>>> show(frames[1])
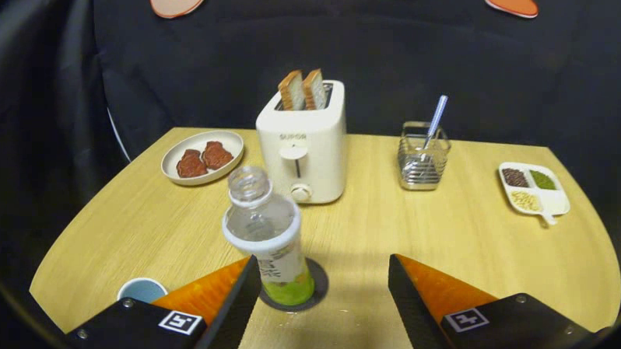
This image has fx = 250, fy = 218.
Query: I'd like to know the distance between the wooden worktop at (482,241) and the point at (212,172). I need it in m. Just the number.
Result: 0.494
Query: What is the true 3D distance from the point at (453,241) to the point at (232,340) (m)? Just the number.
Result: 0.345
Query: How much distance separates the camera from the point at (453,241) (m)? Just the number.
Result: 0.325
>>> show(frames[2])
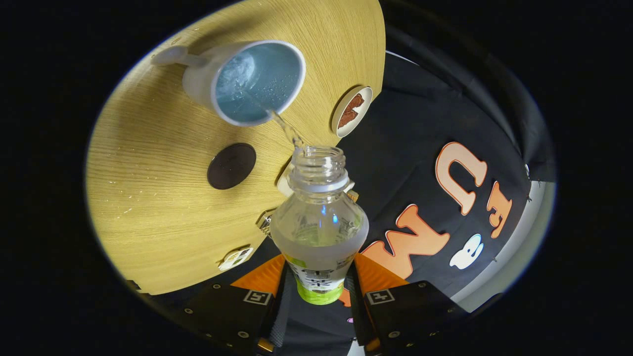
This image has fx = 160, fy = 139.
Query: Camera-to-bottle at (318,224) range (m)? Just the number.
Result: 0.083
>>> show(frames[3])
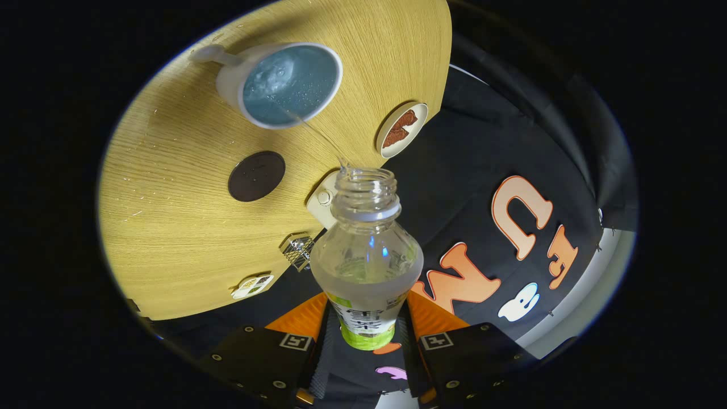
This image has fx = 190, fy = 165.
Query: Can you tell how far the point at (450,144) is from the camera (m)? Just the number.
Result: 0.639
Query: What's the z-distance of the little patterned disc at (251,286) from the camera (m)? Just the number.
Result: 0.526
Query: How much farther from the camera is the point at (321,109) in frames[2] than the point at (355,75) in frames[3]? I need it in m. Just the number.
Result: 0.137
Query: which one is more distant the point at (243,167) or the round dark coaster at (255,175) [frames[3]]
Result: round dark coaster at (255,175)
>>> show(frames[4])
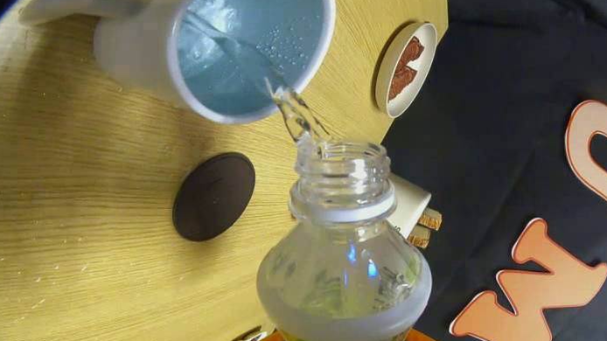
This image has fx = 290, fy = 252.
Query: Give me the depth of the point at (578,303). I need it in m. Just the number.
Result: 0.368
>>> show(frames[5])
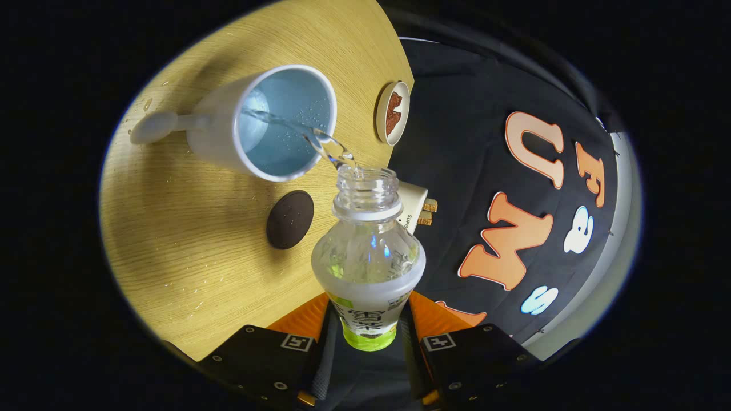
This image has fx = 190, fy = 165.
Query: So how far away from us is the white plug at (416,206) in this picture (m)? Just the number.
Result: 0.363
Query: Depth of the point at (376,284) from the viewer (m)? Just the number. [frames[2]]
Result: 0.082
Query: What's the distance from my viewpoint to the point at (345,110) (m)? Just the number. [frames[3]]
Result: 0.291
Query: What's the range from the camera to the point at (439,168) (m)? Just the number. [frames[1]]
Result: 0.393
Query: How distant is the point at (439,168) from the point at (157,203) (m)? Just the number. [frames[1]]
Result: 0.544
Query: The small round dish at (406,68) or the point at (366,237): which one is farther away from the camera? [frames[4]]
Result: small round dish at (406,68)
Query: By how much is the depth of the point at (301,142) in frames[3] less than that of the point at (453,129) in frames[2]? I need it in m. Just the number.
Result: 0.266
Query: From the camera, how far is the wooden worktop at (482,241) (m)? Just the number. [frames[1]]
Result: 0.312
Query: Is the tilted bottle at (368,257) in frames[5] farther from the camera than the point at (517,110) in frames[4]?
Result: No
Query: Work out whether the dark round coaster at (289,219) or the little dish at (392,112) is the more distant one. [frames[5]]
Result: little dish
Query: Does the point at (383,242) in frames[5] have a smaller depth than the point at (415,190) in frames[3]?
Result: Yes
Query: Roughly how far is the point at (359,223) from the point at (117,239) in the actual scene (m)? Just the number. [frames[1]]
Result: 0.461
